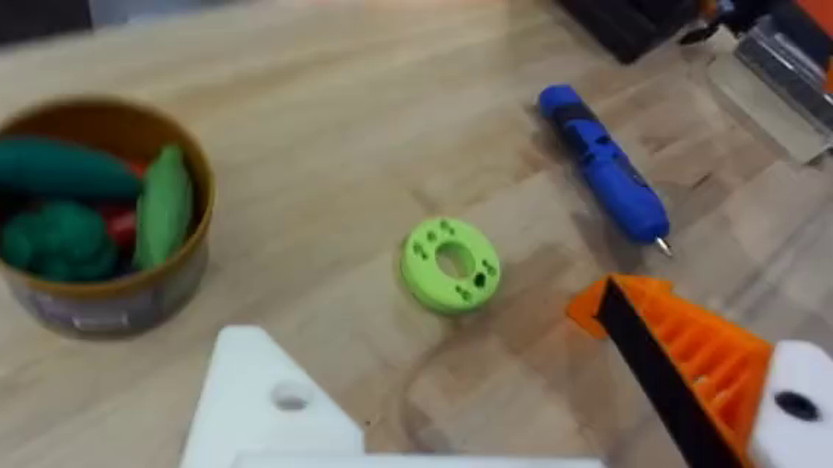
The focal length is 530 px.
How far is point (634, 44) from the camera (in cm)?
69.3
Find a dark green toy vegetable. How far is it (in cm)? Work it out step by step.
Location: (40, 167)
Edge pixels: (53, 195), (55, 140)
Apparent size = √((55 - 53)² + (195 - 140)²) = 55 px
True size ≈ 3.3 cm
Distance = focal length × true size / apparent size = 530 × 3.3 / 55 = 31.8 cm
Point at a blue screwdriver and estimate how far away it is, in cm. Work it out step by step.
Location: (625, 196)
Edge pixels: (545, 89), (671, 256)
Apparent size = √((671 - 545)² + (256 - 89)²) = 209 px
True size ≈ 22.5 cm
Distance = focal length × true size / apparent size = 530 × 22.5 / 209 = 57.1 cm
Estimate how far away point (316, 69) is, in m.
0.56
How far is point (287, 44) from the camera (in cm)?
56.0
